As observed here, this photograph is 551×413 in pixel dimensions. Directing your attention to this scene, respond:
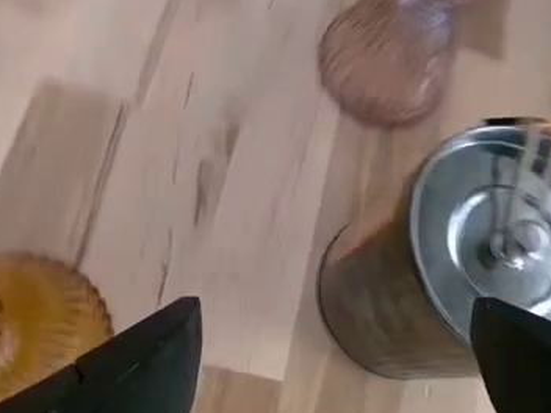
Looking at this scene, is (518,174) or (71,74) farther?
(71,74)

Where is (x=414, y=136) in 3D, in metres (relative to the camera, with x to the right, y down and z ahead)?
(0.070, -0.035, 0.252)

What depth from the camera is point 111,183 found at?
21.5cm

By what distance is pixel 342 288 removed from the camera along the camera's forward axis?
0.622 ft

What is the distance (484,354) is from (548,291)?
0.06 metres

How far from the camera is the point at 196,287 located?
0.21m

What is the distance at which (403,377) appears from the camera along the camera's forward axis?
0.20 m

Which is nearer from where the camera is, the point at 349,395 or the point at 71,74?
the point at 349,395

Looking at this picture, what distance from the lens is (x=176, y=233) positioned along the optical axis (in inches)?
8.42

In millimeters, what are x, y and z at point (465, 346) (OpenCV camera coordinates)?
(50, 37, 129)

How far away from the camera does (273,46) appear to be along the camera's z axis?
25.2 centimetres

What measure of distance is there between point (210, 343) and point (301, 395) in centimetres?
4.2

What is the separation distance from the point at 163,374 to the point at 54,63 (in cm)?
18.7

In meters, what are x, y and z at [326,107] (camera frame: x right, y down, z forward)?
(0.025, -0.048, 0.247)

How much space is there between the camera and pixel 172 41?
0.793 ft

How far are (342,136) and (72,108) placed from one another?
0.395ft

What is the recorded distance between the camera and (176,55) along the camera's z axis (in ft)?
0.79

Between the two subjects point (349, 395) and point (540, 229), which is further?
point (349, 395)

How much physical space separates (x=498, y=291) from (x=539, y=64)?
0.20 metres

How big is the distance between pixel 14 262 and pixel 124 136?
6.7 cm

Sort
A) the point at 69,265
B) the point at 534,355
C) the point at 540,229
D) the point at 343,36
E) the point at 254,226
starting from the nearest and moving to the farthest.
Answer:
the point at 534,355 < the point at 540,229 < the point at 69,265 < the point at 254,226 < the point at 343,36

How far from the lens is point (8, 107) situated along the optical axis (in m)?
0.22

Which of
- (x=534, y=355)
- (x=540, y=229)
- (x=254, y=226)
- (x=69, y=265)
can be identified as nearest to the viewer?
(x=534, y=355)
